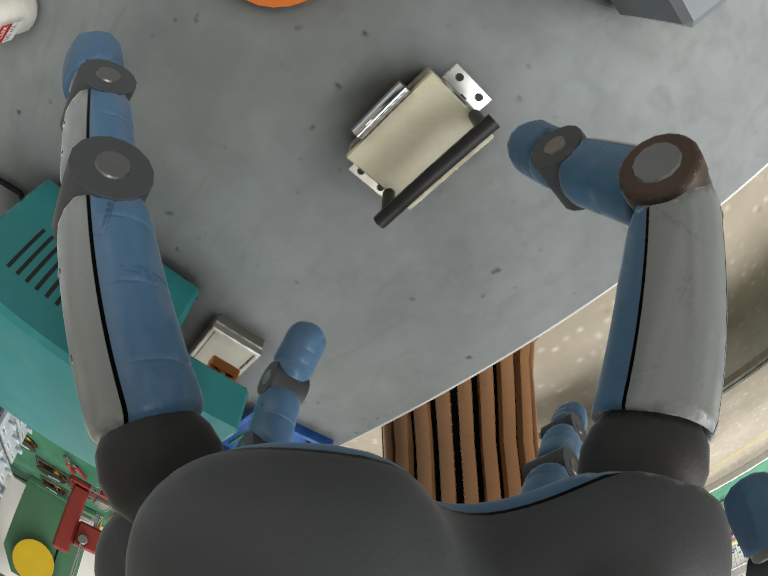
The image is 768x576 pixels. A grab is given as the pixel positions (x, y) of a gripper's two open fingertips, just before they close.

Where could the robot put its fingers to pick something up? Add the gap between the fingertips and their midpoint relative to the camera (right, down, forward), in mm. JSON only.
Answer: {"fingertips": [[363, 96], [453, 171]], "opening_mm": 77, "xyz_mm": [17, -97, 237]}

